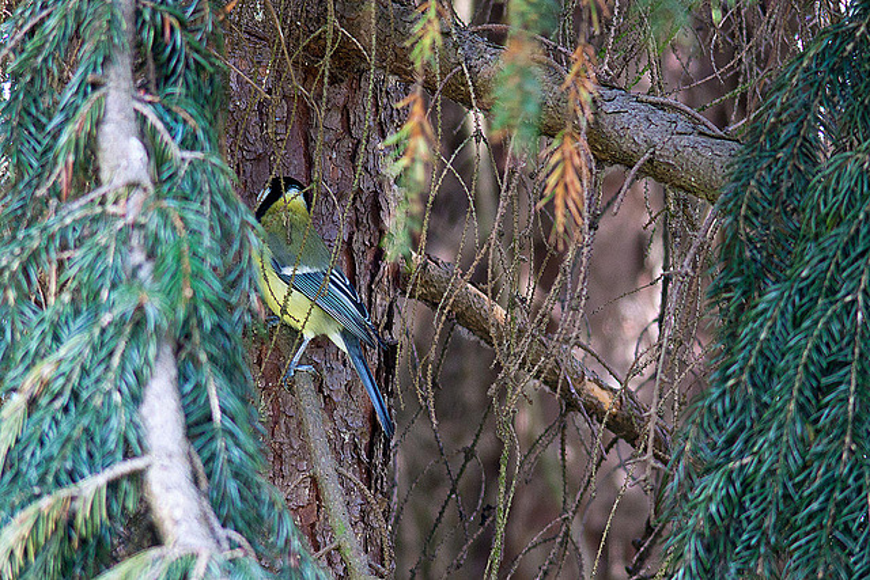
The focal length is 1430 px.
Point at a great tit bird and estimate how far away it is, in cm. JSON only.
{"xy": [313, 285], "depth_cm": 72.2}
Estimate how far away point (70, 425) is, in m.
0.386
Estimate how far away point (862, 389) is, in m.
0.414
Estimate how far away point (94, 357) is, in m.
0.388
